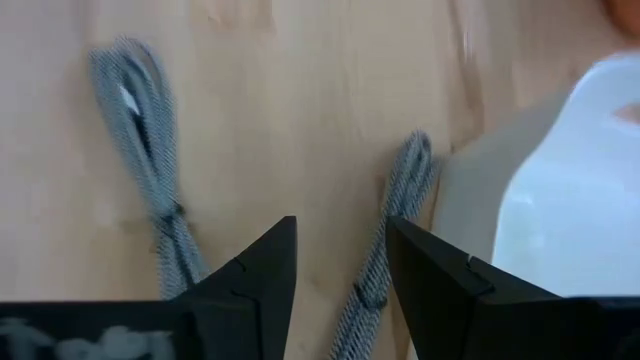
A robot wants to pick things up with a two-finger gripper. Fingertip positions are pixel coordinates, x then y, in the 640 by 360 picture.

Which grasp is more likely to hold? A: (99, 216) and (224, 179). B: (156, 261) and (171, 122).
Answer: A

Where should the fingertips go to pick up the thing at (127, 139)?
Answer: [[111, 205], [210, 170]]

